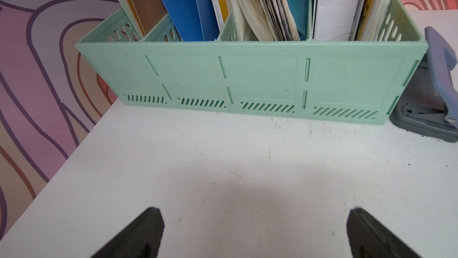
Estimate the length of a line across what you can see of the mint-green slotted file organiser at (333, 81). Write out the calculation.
True size ≈ 31.5 cm
Edges: (99, 74), (421, 58)
Size in the image = √((421 − 99)² + (74 − 58)²) = 322 px
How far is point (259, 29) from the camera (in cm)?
19.4
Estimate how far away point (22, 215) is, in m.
0.19
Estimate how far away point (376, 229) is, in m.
0.08
